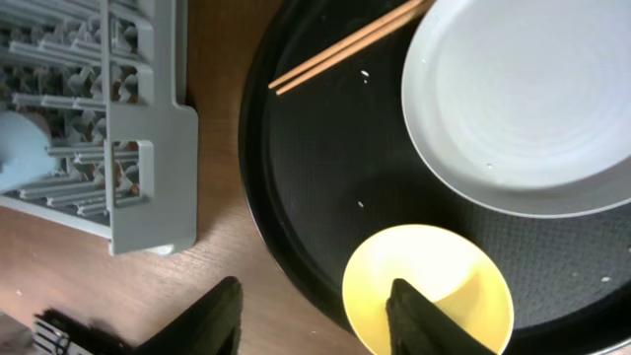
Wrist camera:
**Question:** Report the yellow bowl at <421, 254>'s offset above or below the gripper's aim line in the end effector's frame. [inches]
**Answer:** 4.0 in down.

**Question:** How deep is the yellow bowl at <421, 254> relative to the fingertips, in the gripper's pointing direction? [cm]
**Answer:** About 14.8 cm.

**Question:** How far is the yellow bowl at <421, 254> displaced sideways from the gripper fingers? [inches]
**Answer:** 3.6 in to the right.

